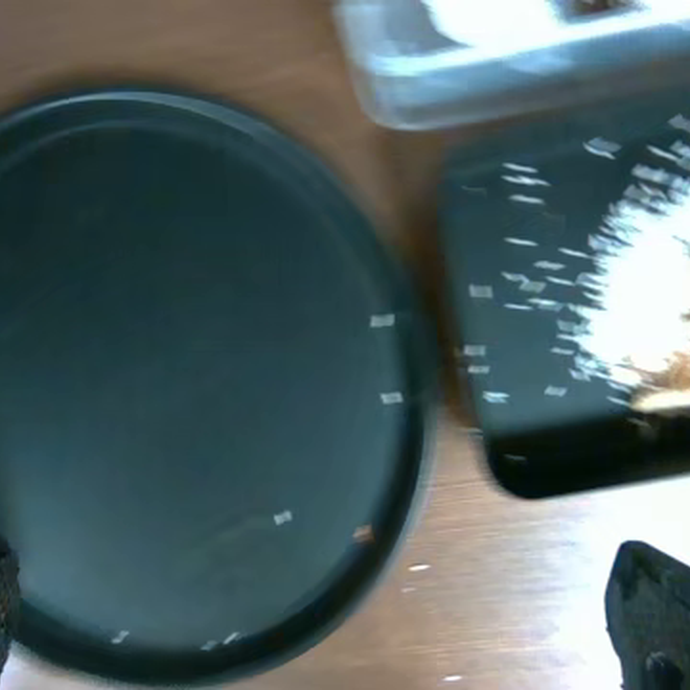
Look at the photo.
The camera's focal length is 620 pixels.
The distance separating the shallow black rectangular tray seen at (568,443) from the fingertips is 11.5in.
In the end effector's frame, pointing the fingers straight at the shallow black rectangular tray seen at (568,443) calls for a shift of 5.6in to the right and 4.9in down.
